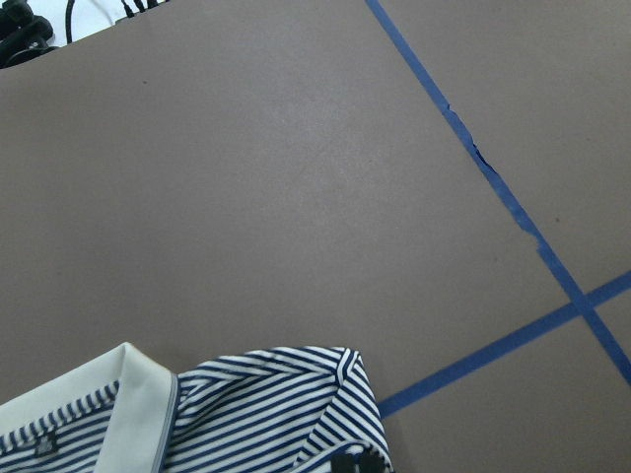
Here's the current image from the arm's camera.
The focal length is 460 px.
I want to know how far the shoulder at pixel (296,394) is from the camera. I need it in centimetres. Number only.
29.4
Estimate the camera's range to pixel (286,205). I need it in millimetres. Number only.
347
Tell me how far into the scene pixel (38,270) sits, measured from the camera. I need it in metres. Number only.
0.341
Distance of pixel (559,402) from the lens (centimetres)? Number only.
28.5
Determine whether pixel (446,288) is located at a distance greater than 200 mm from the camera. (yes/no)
yes
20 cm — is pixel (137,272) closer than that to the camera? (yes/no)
no
